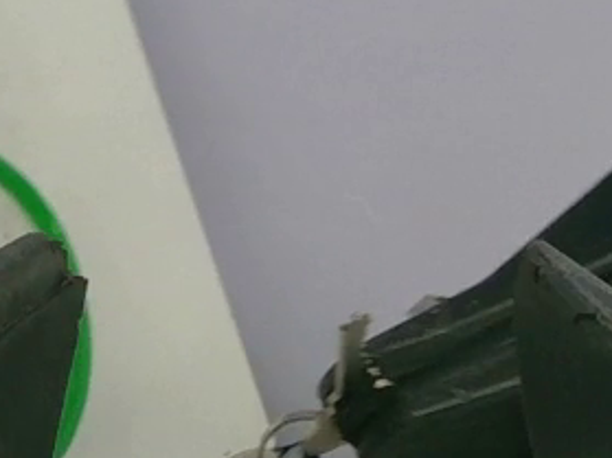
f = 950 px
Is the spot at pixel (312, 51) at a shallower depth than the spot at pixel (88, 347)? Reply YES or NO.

NO.

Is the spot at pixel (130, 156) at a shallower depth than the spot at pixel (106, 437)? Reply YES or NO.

NO.

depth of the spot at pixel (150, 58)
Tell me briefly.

Depth: 85.9cm.

